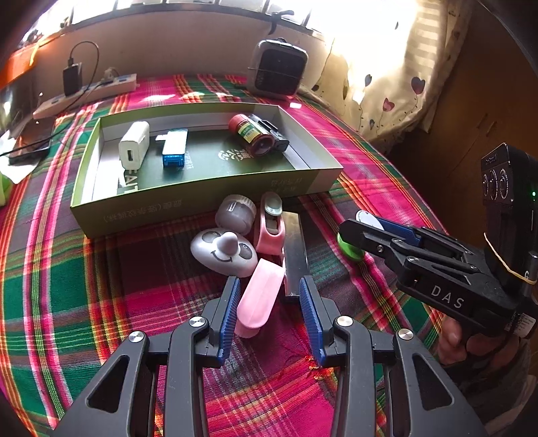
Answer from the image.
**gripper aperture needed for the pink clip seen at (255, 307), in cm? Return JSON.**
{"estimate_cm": 1.8}

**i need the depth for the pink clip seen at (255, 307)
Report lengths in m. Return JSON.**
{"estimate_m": 0.106}

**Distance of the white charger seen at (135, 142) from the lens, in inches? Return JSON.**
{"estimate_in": 5.6}

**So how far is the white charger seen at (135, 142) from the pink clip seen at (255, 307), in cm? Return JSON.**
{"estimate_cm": 16.4}

